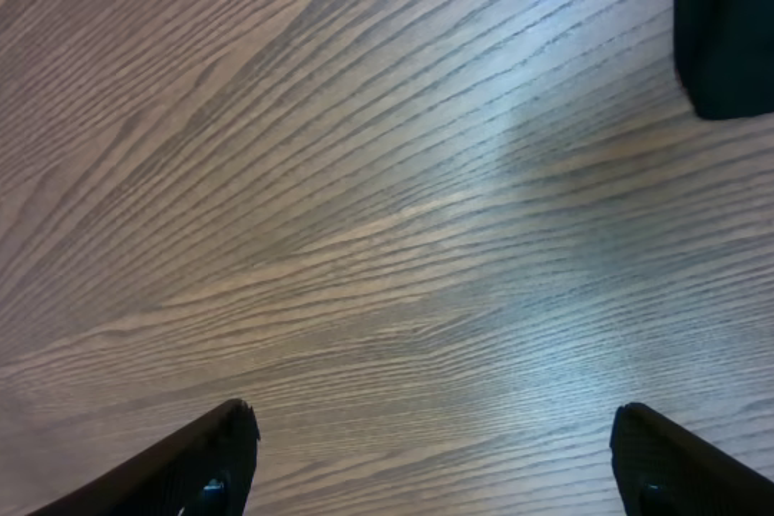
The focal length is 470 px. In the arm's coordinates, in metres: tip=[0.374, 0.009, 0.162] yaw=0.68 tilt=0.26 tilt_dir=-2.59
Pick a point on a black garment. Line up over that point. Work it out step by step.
Black garment: at (773, 55)
Spot straight below the gripper: (518, 202)
Gap right in the image ≈ 0.095 m
Gap up in the image ≈ 0.073 m
Image right, in the arm's axes = (cos(yaw), sin(yaw)) = (cos(0.68), sin(0.68)) = (0.778, 0.629)
Image up, in the arm's axes = (-sin(yaw), cos(yaw)) = (-0.629, 0.778)
Move = gap right · image right + gap up · image up = 0.095 · (0.778, 0.629) + 0.073 · (-0.629, 0.778) = (0.028, 0.117) m
Goal = tip + move = (0.374, 0.009) + (0.028, 0.117) = (0.402, 0.126) m
Distance to move = √(0.028² + 0.117²) = 0.120 m
Lined up already (within 0.02 m)? 0.120 ≥ 0.02, so no
